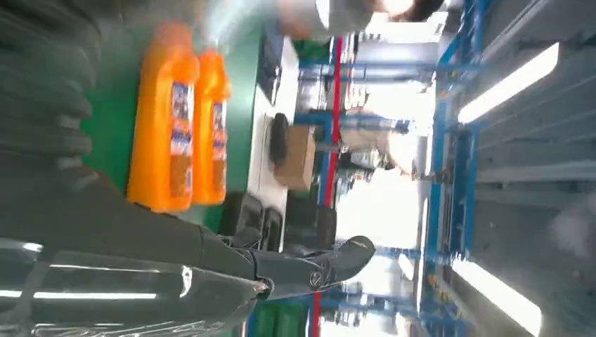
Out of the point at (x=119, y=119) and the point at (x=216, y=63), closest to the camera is the point at (x=119, y=119).
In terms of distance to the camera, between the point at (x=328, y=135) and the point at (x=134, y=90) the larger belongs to the point at (x=328, y=135).
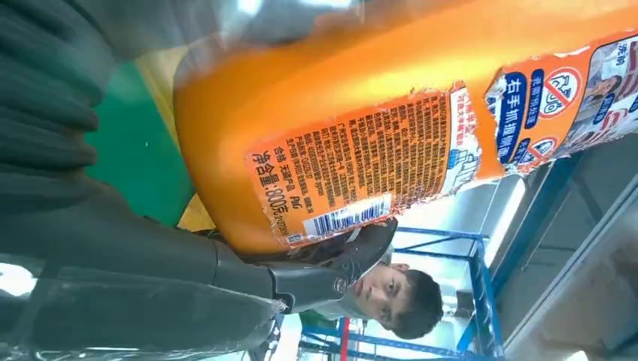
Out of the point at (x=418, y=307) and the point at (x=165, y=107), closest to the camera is the point at (x=165, y=107).
